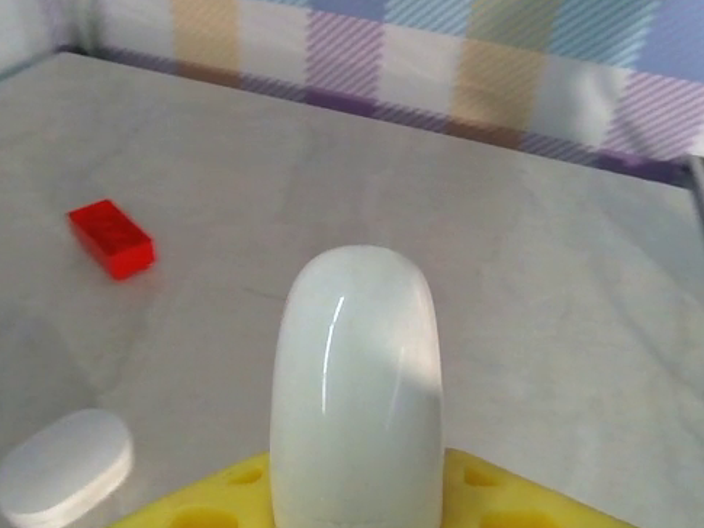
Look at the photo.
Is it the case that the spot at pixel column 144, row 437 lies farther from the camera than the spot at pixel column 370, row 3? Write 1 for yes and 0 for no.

0

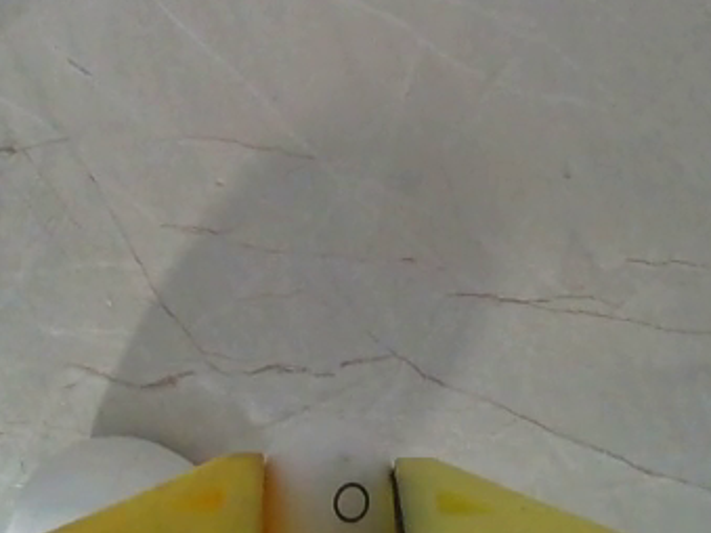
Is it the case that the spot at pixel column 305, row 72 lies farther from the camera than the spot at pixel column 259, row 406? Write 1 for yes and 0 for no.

0

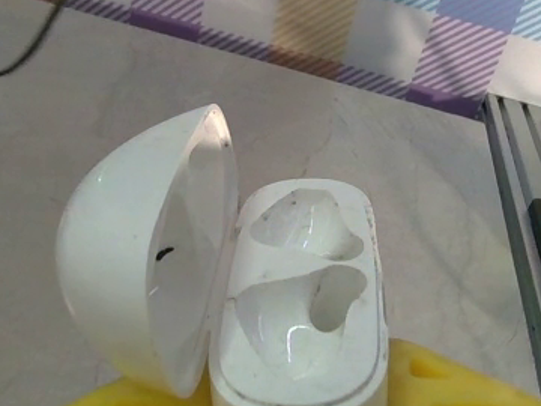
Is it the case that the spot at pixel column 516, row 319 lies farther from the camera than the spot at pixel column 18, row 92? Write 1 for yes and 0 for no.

0

